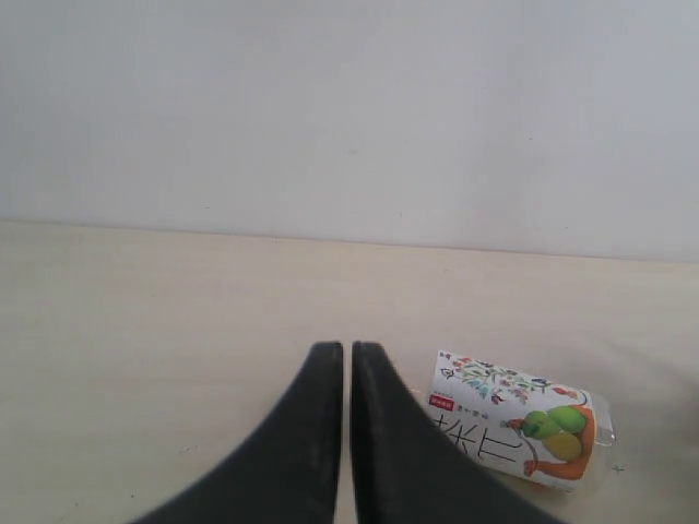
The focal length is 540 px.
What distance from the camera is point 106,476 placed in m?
0.345

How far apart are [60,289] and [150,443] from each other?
232 mm

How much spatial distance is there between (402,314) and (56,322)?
1.079ft

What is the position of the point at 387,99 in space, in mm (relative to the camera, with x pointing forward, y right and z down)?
(625, 46, -160)

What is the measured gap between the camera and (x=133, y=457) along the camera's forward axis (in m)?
0.361

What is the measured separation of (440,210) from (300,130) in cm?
21.2

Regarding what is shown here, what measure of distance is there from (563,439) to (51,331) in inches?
16.43

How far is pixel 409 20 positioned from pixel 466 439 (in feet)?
1.410

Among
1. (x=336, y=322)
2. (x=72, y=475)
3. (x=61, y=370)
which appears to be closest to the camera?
(x=72, y=475)

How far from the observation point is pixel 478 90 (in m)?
0.631

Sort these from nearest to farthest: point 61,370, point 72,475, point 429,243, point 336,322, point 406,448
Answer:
point 406,448, point 72,475, point 61,370, point 336,322, point 429,243

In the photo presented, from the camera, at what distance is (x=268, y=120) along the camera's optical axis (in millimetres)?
623

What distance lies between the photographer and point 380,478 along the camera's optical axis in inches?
2.68

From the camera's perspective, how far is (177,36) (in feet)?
1.865

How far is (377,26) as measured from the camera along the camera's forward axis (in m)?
0.584

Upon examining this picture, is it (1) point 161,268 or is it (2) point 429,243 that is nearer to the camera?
(1) point 161,268

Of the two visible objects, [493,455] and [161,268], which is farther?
[161,268]

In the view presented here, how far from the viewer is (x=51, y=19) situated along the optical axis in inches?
21.65

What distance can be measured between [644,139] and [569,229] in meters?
0.145

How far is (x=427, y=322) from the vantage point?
1.846ft

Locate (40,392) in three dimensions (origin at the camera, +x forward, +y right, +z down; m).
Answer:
(0.404, -0.228, 0.115)

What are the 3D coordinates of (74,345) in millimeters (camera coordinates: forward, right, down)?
(456, -229, 91)
